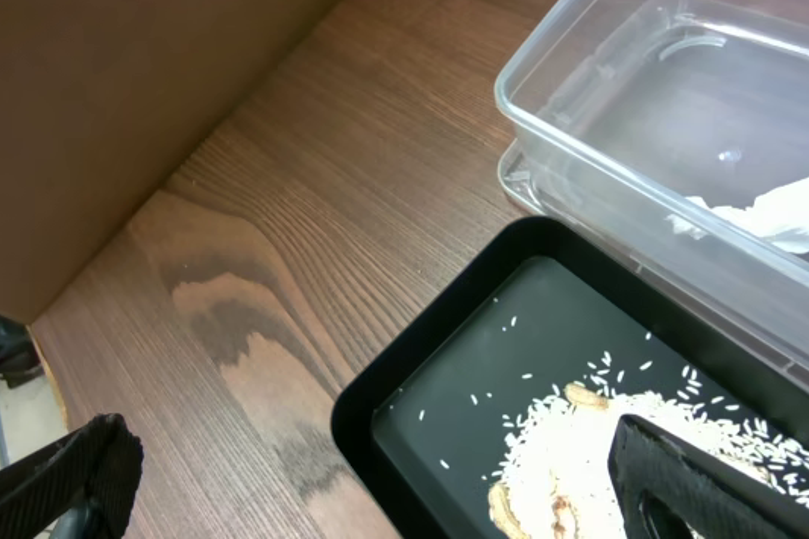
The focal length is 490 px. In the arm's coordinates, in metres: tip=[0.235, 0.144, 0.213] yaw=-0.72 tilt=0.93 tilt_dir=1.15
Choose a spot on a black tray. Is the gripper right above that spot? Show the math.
Black tray: at (542, 280)
Spot straight below the gripper: (514, 471)
Gap right in the image: about 0.029 m
Gap up in the image: about 0.115 m
Image right, in the arm's axes = (cos(yaw), sin(yaw)) = (cos(-0.72), sin(-0.72)) = (0.752, -0.659)
Image up, in the arm's axes = (-sin(yaw), cos(yaw)) = (0.659, 0.752)
Move = gap right * image right + gap up * image up = 0.029 * (0.752, -0.659) + 0.115 * (0.659, 0.752) = (0.098, 0.067) m
Target = tip + move = (0.235, 0.144) + (0.098, 0.067) = (0.333, 0.211) m
Distance to move = sqrt(0.098^2 + 0.067^2) = 0.119 m
Lined up (within 0.02 m)? 0.119 >= 0.02, so no
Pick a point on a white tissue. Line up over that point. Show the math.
White tissue: at (794, 217)
Spot straight below the gripper: (514, 471)
Gap right in the image: about 0.156 m
Gap up in the image: about 0.118 m
Image right, in the arm's axes = (cos(yaw), sin(yaw)) = (cos(-0.72), sin(-0.72)) = (0.752, -0.659)
Image up, in the arm's axes = (-sin(yaw), cos(yaw)) = (0.659, 0.752)
Move = gap right * image right + gap up * image up = 0.156 * (0.752, -0.659) + 0.118 * (0.659, 0.752) = (0.195, -0.014) m
Target = tip + move = (0.235, 0.144) + (0.195, -0.014) = (0.430, 0.130) m
Distance to move = sqrt(0.195^2 + (-0.014)^2) = 0.196 m
Lined up already (within 0.02 m)? 0.196 >= 0.02, so no
